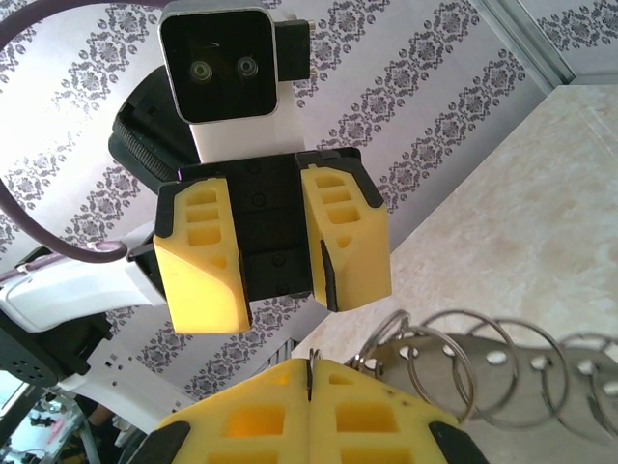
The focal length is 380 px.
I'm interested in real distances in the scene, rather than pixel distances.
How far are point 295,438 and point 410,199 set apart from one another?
2.402 feet

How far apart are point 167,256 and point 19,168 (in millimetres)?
772

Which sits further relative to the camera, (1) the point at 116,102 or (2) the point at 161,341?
(2) the point at 161,341

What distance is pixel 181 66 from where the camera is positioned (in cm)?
14.4

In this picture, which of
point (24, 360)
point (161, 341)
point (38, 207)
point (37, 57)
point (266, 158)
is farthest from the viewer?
point (161, 341)

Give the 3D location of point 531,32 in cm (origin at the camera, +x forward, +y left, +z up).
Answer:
(63.1, -37.4, 34.2)

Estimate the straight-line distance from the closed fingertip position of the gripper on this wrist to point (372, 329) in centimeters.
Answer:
55.4

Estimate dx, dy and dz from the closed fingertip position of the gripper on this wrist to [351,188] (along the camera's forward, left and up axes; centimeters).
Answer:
(4.9, -1.5, 5.3)

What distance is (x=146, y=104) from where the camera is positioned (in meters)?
0.222

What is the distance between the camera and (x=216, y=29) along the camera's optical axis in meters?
0.139

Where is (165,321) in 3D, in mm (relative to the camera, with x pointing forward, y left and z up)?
(826, 313, -186)

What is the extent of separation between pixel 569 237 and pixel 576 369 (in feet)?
0.533

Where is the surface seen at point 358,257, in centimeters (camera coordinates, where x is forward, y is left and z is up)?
(11.6, -1.5, -0.7)

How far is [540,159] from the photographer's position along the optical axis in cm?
55.3

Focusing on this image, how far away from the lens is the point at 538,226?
47.5 cm

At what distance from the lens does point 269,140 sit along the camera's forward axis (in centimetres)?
17.7

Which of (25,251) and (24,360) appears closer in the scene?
(24,360)

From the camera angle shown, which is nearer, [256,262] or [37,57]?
[256,262]

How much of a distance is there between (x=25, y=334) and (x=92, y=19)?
0.517 meters

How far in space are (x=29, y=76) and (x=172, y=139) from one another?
60.6cm

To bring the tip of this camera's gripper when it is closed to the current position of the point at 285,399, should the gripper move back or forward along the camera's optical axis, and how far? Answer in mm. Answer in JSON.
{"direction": "back", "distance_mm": 22}

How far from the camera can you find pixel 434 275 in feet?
1.920

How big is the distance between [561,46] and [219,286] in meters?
0.748

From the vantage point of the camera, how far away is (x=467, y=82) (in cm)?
68.1

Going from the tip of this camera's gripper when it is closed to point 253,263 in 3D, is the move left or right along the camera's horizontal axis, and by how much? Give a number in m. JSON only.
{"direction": "left", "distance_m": 0.027}

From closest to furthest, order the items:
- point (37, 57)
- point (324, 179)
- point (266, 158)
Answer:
point (324, 179) < point (266, 158) < point (37, 57)

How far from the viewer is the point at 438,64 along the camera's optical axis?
667 millimetres
